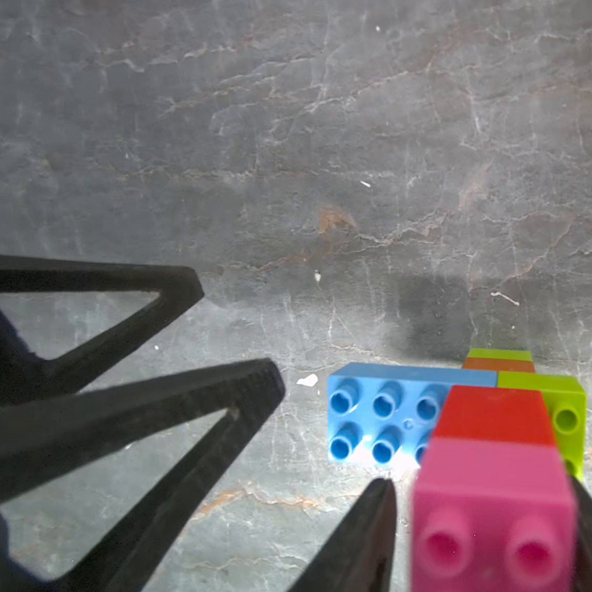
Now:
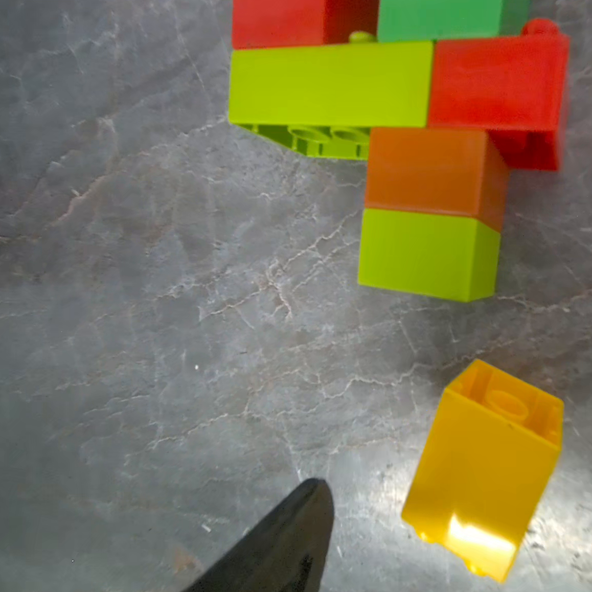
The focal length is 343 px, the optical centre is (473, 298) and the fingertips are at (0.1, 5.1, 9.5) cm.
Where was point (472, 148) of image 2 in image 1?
out of view
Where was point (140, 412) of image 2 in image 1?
[300, 75]
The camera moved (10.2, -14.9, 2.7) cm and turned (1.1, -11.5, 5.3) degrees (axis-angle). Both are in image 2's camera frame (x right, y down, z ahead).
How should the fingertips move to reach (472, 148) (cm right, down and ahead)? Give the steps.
Same point in image 1: out of view, so can't triangulate
Depth ≈ 8.2 cm
Right of the camera ≈ 0.0 cm
Down from the camera ≈ -3.3 cm
From the fingertips = (right, down, depth) - fingertips = (0.0, -3.3, 8.2) - (0.1, 5.1, 9.5) = (-0.1, -8.4, -1.3) cm
Would the fingertips close on that exact spot? no
